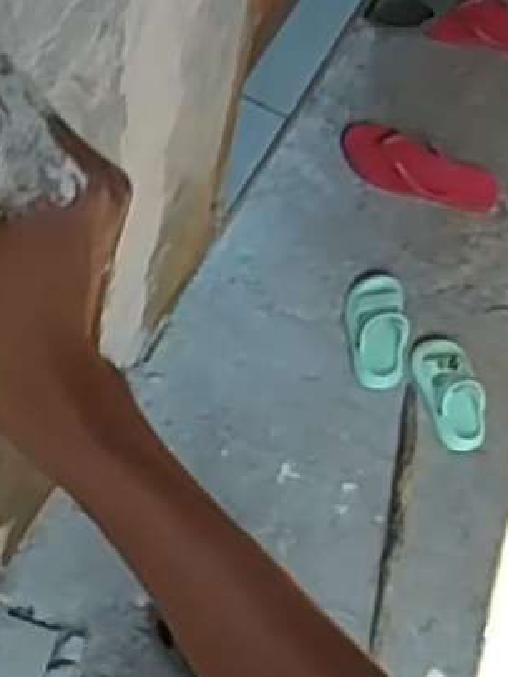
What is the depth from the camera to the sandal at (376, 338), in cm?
166.0
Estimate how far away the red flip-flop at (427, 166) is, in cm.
174.0
